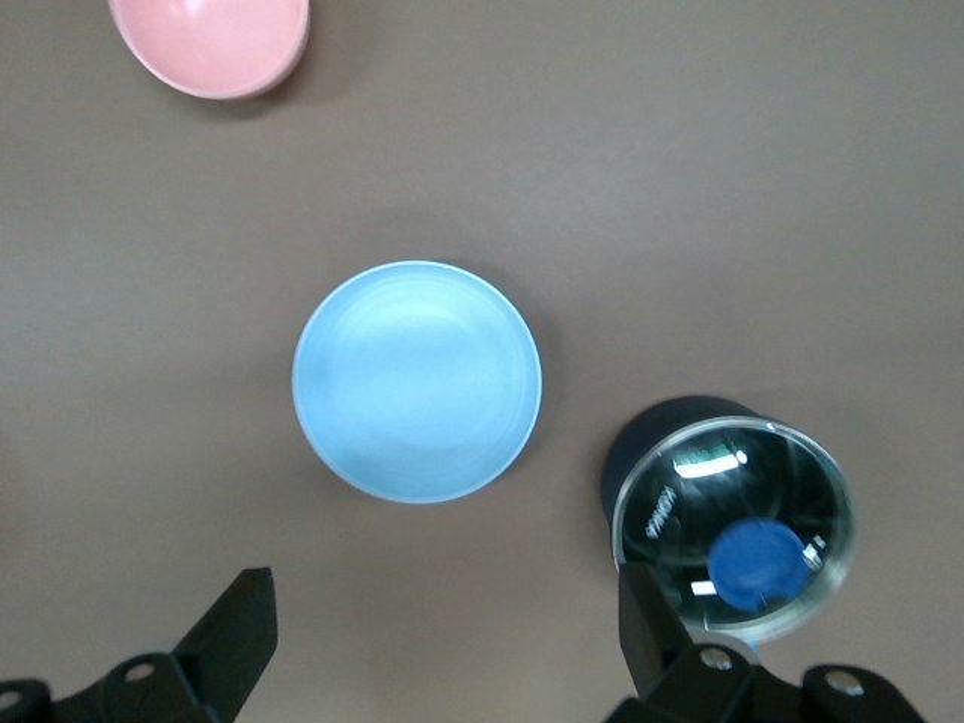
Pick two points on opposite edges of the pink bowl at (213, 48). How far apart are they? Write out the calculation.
Real size ≈ 12.2 cm
Edge pixels: (130, 49), (303, 49)
Apparent size = 303 − 130 = 173 px
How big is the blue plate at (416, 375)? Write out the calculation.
Real size ≈ 19.9 cm
Edge pixels: (292, 381), (541, 381)
Apparent size = 541 − 292 = 249 px
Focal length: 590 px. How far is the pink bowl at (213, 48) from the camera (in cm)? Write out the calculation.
Depth = focal length × real size ÷ apparent size = 590 × 12.2 ÷ 173 = 41.6 cm
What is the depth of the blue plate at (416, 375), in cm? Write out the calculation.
Depth = focal length × real size ÷ apparent size = 590 × 19.9 ÷ 249 = 47.2 cm
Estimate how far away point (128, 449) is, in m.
0.512
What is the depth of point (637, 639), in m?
0.128
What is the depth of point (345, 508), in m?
0.515
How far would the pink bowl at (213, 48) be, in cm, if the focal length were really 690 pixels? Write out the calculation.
Depth = focal length × real size ÷ apparent size = 690 × 12.2 ÷ 173 = 48.7 cm
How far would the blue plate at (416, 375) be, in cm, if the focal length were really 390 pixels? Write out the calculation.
Depth = focal length × real size ÷ apparent size = 390 × 19.9 ÷ 249 = 31.2 cm
